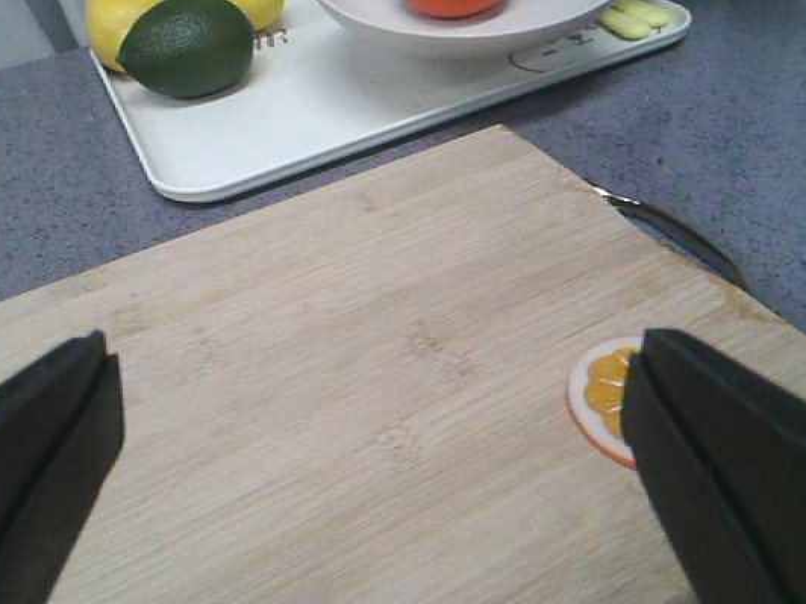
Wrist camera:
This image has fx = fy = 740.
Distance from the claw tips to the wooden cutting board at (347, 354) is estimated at 17.2 cm.
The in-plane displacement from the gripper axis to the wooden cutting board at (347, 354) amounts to 0.6 cm left and 8.1 cm down.
